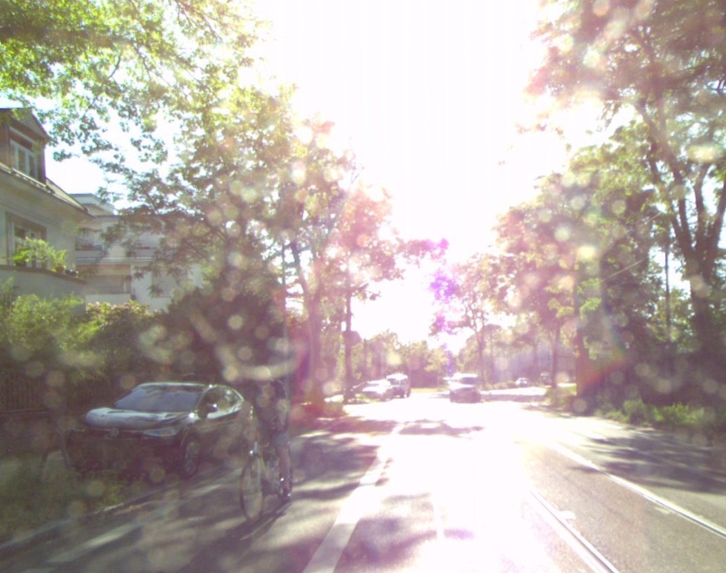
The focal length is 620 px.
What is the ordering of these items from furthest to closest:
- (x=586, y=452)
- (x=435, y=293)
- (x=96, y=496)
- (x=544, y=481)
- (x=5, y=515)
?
1. (x=435, y=293)
2. (x=586, y=452)
3. (x=544, y=481)
4. (x=96, y=496)
5. (x=5, y=515)

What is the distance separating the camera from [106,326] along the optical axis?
78.8ft

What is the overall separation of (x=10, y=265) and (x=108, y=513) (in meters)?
16.5

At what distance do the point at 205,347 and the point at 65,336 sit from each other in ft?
27.3

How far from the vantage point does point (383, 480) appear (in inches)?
389

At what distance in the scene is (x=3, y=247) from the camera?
21756 millimetres

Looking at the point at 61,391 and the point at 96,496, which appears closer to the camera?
the point at 96,496

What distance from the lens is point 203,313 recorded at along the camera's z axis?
92.3 feet

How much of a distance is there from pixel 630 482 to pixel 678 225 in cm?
845

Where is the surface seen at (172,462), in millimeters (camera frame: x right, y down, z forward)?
(-2947, 2835, 10037)

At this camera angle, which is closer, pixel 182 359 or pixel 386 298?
pixel 182 359

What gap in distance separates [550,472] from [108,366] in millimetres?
17479

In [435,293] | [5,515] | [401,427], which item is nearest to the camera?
[5,515]

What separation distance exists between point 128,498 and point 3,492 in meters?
1.54

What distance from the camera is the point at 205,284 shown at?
1466 inches

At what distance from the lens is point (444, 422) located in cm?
2155

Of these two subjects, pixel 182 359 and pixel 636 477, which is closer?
pixel 636 477

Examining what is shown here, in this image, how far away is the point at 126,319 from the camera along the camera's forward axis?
2385 centimetres

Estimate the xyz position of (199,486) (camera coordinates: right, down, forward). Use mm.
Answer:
(-2703, 3429, 10609)

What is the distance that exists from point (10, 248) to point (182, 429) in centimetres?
1497

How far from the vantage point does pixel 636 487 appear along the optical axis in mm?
8320

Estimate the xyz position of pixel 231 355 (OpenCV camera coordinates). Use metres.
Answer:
(-5.65, 3.26, 28.79)

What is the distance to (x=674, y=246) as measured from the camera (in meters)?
14.4
